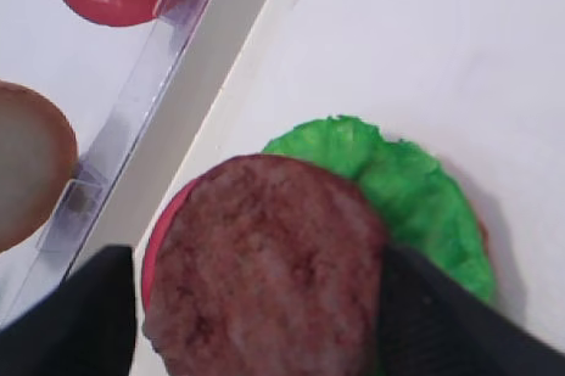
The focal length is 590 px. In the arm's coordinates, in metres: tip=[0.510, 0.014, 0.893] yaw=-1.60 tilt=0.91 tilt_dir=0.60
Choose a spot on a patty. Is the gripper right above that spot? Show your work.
Patty: pixel (261, 323)
Going straight down, the gripper lands at: (331, 295)
Error right in the image ≈ -0.020 m
Error up in the image ≈ -0.006 m
Image right, in the arm's axes = (cos(yaw), sin(yaw)) = (cos(-1.60), sin(-1.60)) = (-0.029, -1.000)
Image up, in the arm's axes = (-sin(yaw), cos(yaw)) = (1.000, -0.029)
Move = error right × image right + error up × image up = -0.020 × (-0.029, -1.000) + (-0.006) × (1.000, -0.029) = (-0.005, 0.020) m
Target = tip + move = (0.510, 0.014) + (-0.005, 0.020) = (0.505, 0.034) m
Distance to move = √((-0.005)² + 0.020²) = 0.021 m
Lined up (within 0.02 m)? 0.021 ≥ 0.02, so no
